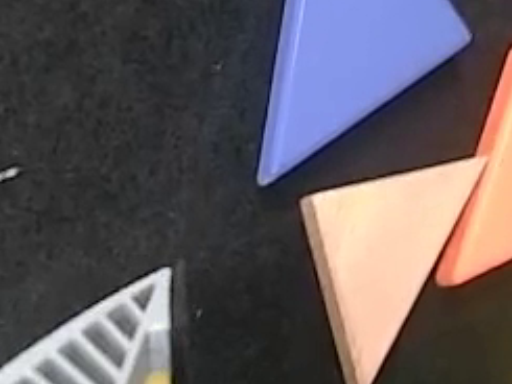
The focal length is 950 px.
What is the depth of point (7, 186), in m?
0.156
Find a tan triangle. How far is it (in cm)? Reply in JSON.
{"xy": [389, 251], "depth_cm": 16.5}
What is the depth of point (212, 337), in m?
0.160
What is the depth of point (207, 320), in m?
0.160
